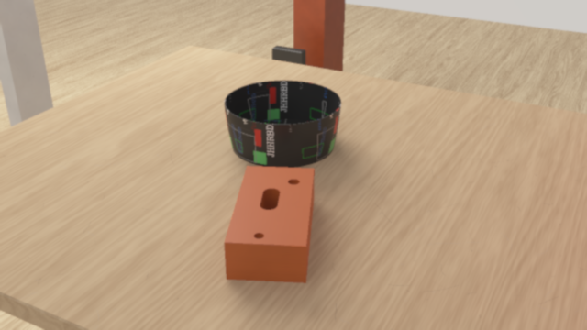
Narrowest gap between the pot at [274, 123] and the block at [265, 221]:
9 cm
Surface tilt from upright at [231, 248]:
0 deg
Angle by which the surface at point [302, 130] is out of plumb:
4 deg
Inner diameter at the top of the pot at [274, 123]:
19 cm
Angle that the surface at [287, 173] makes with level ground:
0 deg
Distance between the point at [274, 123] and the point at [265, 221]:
39 cm
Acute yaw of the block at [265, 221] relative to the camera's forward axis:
4 deg
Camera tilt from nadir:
62 deg
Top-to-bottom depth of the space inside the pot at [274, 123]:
7 cm
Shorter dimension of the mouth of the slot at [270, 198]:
2 cm
